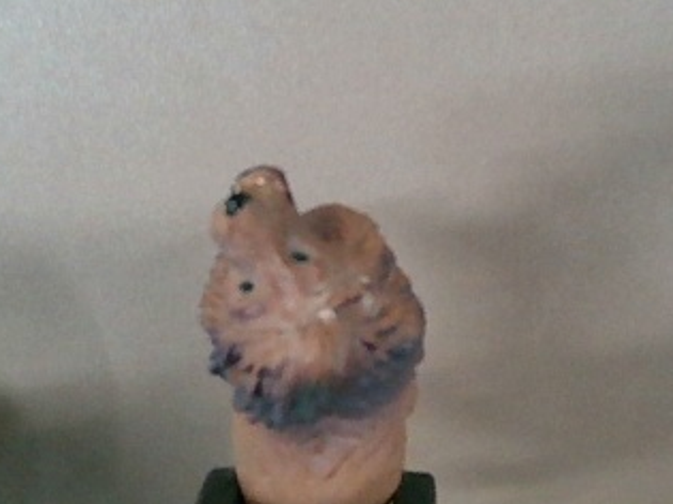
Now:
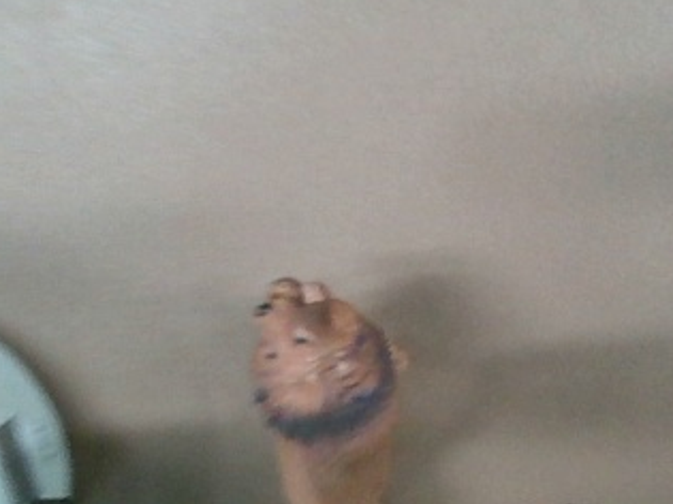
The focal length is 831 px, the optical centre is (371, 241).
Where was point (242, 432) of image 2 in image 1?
[141, 388]
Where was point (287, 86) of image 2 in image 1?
out of view
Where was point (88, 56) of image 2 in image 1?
out of view
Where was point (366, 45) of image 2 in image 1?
out of view
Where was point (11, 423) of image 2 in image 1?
out of view
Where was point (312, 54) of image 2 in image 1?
out of view
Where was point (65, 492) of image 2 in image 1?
out of view
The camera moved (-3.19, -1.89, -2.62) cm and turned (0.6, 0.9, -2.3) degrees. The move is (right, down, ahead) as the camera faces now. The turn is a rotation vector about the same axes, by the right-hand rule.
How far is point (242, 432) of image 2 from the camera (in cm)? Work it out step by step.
In image 1: (141, 388)
Lens distortion: small
Corrected for the turn = (141, 388) rotated by (-0.6, -0.9, 2.3) degrees = (121, 388)
Disparity in x = 121 - 242 = -121 px
Pixels from centre = 121 - 371 = -250 px
Depth = (focal length * move right - pixels from centre * move ahead) / disparity = (831 * (-3.19) - (-250) * (-2.62)) / (-121) = (-2650.89 - 655) / (-121) = -3305.89 / (-121) = 27.3 cm
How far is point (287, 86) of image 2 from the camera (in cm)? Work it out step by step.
In image 1: out of view, so can't triangulate
Depth ~ 24.3 cm
